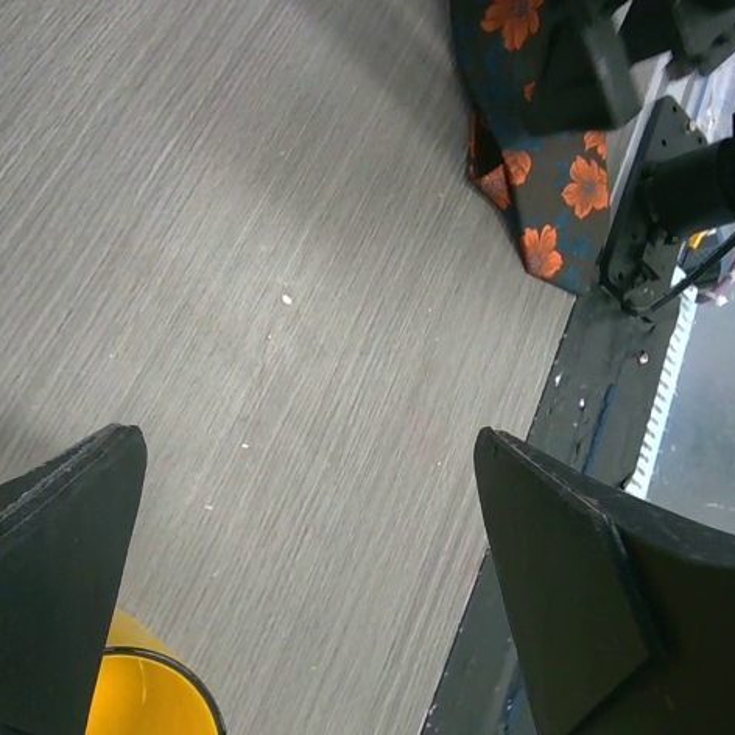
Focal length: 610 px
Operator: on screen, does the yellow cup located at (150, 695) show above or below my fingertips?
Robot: The yellow cup located at (150, 695) appears below the fingertips in the photo.
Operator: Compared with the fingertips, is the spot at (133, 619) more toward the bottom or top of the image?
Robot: The spot at (133, 619) is nearer the bottom of the image than the fingertips.
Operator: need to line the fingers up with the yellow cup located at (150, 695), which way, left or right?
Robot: Relative to the end effector, the yellow cup located at (150, 695) falls on the left.
